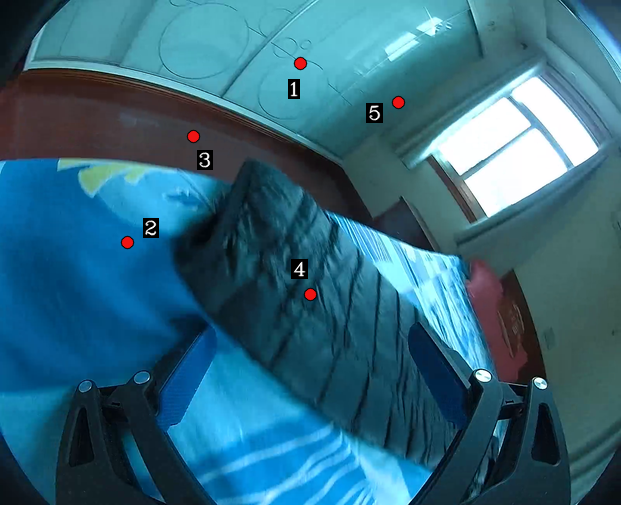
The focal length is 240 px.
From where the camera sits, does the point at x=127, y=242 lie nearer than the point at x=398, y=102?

yes

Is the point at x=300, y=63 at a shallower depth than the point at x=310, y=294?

no

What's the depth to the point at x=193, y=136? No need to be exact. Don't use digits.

one hundred two centimetres

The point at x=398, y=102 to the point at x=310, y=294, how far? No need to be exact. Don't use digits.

two hundred nineteen centimetres

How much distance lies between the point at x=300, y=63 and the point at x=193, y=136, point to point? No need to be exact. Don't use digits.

eighty centimetres

